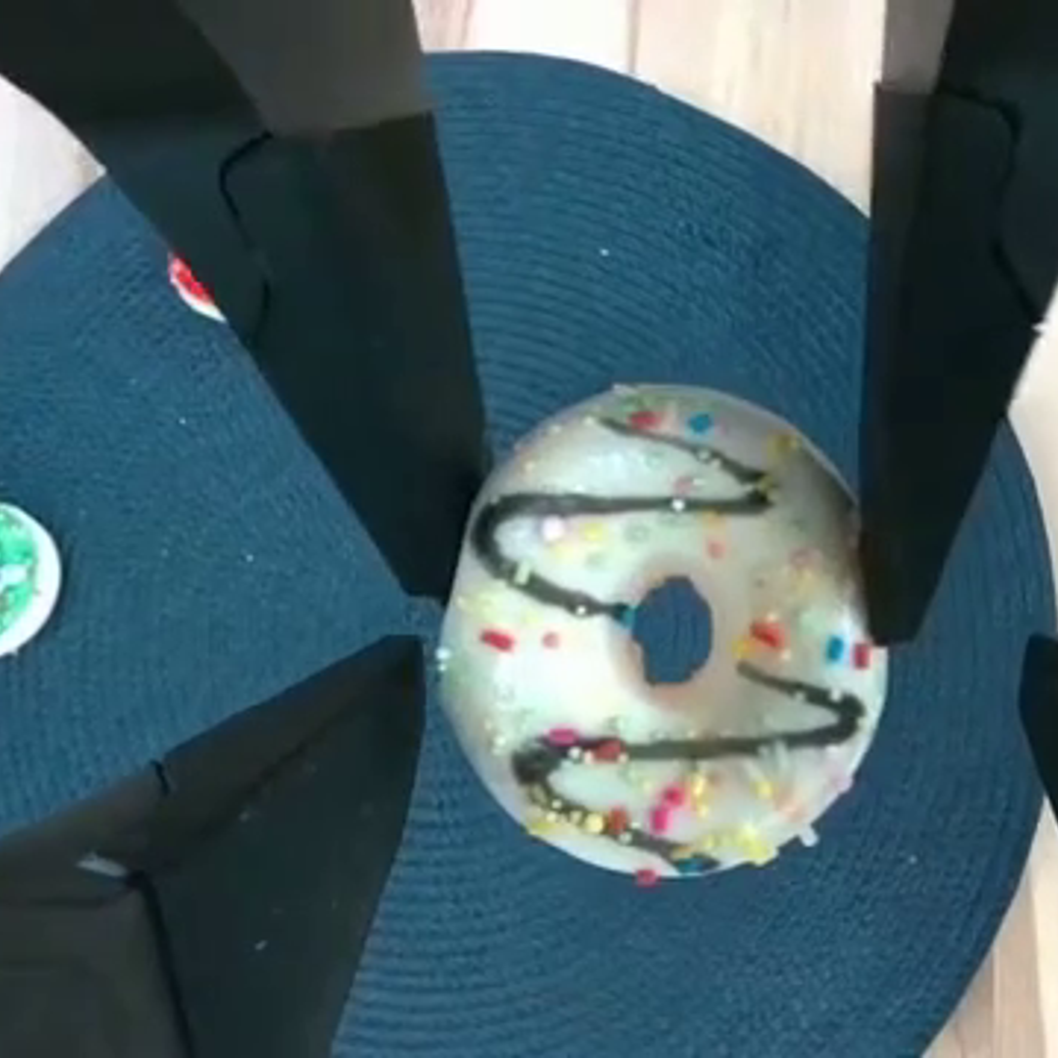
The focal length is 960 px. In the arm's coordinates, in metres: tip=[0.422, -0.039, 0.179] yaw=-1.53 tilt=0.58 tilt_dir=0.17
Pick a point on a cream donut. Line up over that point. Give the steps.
Cream donut: at (665, 486)
Going straight down, the gripper lands at: (748, 686)
Offset right in the image ≈ -0.008 m
Offset up in the image ≈ 0.018 m
Image right, in the arm's axes = (cos(yaw), sin(yaw)) = (cos(-1.53), sin(-1.53)) = (0.041, -0.999)
Image up, in the arm's axes = (-sin(yaw), cos(yaw)) = (0.999, 0.041)
Move = offset right * image right + offset up * image up = -0.008 * (0.041, -0.999) + 0.018 * (0.999, 0.041) = (0.018, 0.009) m
Goal = tip + move = (0.422, -0.039) + (0.018, 0.009) = (0.440, -0.030) m
Distance to move = sqrt(0.018^2 + 0.009^2) = 0.02012 m
Lined up already (within 0.02 m)? 0.02012 >= 0.02, so no
